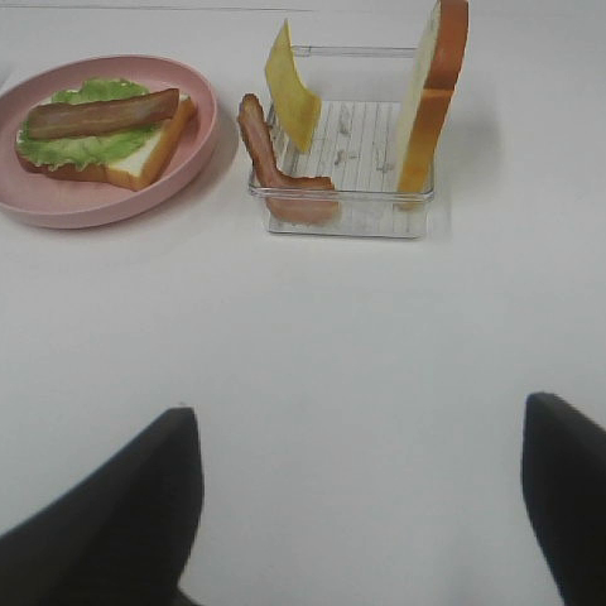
Query: What move in the plane normal to the approach direction makes the tool tip face the bread slice located at 441,51 head-on?
A) left: 6.3 centimetres and down: 6.4 centimetres
B) right: 6.3 centimetres and down: 6.4 centimetres
C) left: 6.3 centimetres and up: 6.4 centimetres
D) right: 6.3 centimetres and up: 6.4 centimetres
Result: D)
Query: What's the approach distance from the fingertips to the bread slice located at 441,51?
A) 32.4 centimetres
B) 11.2 centimetres
C) 19.1 centimetres
D) 55.0 centimetres
Result: A)
